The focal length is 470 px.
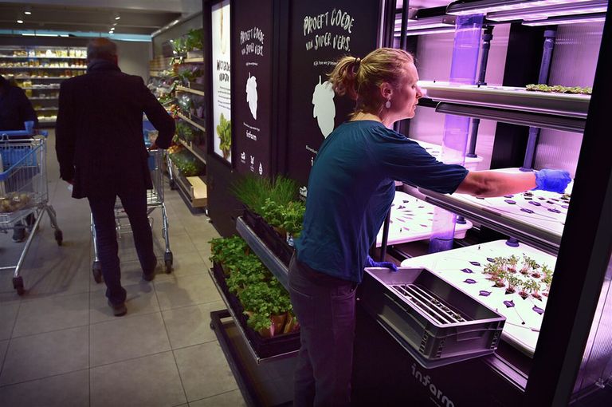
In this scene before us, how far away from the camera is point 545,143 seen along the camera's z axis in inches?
86.0

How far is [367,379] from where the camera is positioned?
2096 mm

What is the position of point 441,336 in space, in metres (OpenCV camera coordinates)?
(0.42, 0.41, 1.44)

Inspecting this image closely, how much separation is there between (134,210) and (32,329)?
3.55 feet

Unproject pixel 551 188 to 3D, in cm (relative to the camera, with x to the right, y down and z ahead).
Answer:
(81, -5, 155)

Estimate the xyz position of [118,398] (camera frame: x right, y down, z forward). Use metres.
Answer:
(-1.07, 1.11, 2.68)

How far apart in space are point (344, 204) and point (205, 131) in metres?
4.11

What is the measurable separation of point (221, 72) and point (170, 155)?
3082 millimetres

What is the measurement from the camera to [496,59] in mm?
2404

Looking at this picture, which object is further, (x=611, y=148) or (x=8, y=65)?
(x=8, y=65)

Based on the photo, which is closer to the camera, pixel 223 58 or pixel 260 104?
pixel 260 104

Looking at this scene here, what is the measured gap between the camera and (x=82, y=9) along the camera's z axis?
34.6 feet

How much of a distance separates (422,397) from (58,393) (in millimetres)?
2110

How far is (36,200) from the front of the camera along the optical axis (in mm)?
4215

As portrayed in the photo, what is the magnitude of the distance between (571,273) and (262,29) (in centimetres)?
292

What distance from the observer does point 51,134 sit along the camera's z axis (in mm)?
13945

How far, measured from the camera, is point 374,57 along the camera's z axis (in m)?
1.61

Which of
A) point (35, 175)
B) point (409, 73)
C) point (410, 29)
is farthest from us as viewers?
point (35, 175)

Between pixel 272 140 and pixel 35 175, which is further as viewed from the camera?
pixel 35 175

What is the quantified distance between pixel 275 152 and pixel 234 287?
43.8 inches

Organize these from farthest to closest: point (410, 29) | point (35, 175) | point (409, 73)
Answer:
point (35, 175) > point (410, 29) > point (409, 73)

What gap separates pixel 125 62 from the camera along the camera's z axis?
53.1ft

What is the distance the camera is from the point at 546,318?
134 cm
